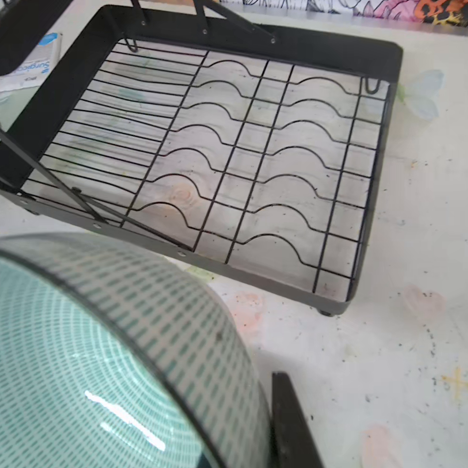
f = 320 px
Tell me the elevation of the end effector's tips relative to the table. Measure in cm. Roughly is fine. 22cm.
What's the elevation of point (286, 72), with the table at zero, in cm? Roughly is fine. 2cm.
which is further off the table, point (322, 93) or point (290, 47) Point (290, 47).
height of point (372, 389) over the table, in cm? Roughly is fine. 0cm.
